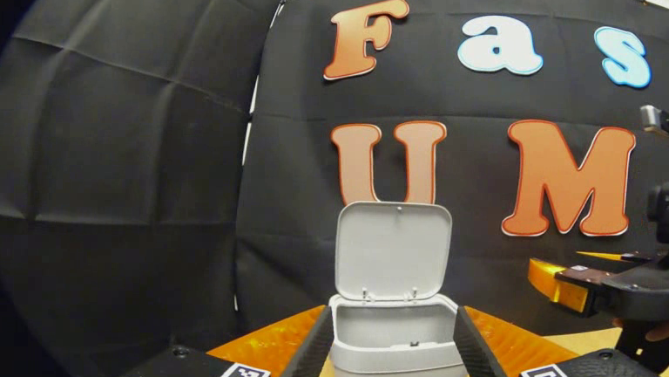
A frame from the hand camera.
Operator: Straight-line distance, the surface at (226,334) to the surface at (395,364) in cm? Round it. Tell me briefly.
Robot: Roughly 77 centimeters.
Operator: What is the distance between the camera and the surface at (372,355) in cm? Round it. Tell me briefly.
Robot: 29 centimeters from the camera.
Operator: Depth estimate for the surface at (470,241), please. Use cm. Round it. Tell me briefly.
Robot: About 67 centimeters.
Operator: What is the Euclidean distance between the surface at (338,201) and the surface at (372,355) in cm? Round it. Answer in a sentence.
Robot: They're about 62 centimeters apart.
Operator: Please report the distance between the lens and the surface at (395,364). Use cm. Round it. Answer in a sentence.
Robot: It's 29 centimeters away.
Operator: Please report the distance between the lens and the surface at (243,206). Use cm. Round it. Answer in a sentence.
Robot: The depth is 93 centimeters.
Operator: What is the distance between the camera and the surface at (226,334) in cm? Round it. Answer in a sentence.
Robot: It's about 81 centimeters away.
